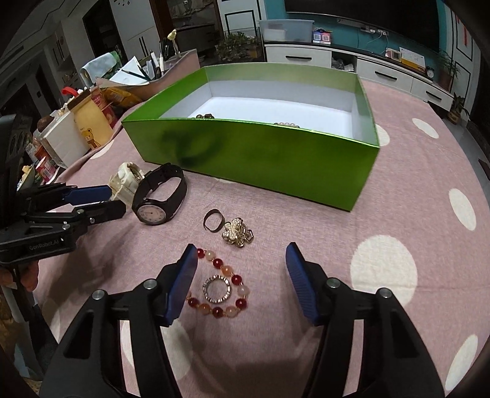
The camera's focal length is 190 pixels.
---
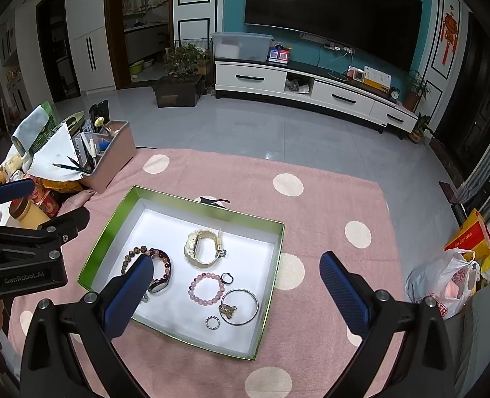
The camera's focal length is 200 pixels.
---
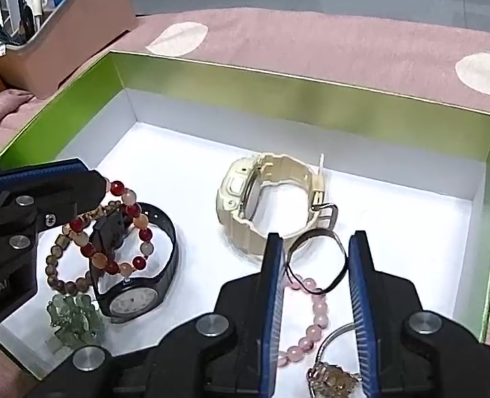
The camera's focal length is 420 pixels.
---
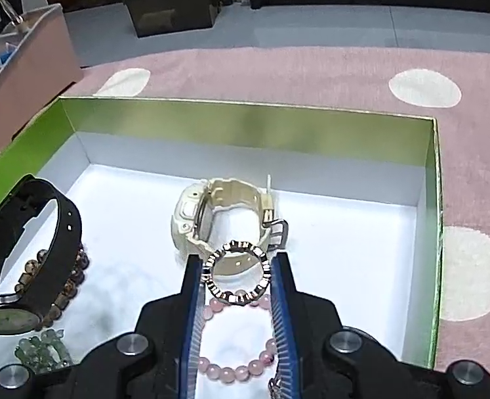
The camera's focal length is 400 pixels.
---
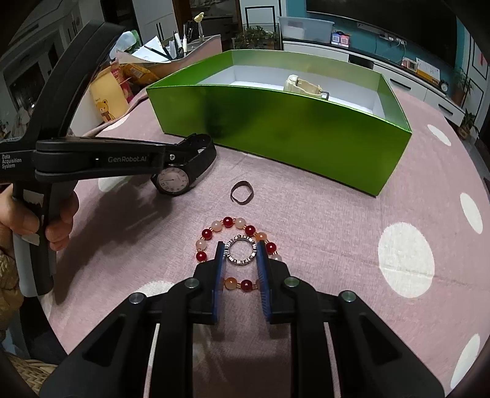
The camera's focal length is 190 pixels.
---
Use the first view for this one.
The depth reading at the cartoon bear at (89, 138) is 0.299m.
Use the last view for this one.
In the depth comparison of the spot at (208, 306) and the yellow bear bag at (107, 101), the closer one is the spot at (208, 306).
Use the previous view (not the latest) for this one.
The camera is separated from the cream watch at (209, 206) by 0.258m.
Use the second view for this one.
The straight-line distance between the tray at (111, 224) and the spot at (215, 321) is 0.232m.
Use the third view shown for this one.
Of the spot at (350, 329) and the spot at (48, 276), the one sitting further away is the spot at (48, 276).
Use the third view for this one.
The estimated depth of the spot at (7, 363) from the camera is 0.224m.
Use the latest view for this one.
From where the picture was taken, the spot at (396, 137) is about 0.094m away.
